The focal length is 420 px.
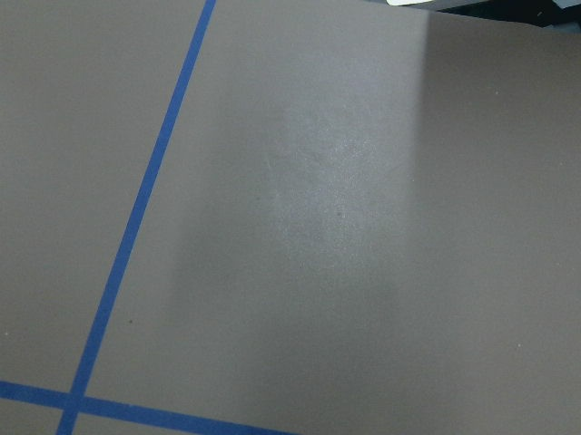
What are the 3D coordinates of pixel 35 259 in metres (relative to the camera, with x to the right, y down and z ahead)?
(-0.190, 0.033, 0.312)

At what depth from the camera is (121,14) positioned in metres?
0.41

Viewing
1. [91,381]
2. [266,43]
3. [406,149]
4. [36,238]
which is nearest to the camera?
[91,381]

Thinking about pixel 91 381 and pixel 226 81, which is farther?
pixel 226 81

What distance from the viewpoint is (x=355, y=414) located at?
282mm

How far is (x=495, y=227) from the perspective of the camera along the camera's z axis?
13.32 inches

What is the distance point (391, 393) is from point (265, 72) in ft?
0.95

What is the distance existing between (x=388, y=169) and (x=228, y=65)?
0.576 feet

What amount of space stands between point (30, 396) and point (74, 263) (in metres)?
0.09

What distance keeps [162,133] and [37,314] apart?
168 millimetres

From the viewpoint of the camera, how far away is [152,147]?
0.35 metres

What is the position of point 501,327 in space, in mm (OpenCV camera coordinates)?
(156, 83, 309)

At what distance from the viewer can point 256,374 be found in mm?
289

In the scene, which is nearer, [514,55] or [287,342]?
[287,342]

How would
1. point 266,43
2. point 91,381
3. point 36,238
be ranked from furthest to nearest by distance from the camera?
point 266,43 > point 36,238 > point 91,381

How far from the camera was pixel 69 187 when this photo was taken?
0.34 m

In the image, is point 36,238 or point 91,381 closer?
point 91,381

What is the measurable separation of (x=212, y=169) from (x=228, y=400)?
6.94 inches

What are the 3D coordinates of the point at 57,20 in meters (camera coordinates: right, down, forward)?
(-0.223, -0.188, 0.399)

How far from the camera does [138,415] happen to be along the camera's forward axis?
0.28 m

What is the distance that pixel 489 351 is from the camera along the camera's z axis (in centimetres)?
30.2

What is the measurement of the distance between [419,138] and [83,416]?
1.093ft

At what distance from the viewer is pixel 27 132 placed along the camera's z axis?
35.2 centimetres
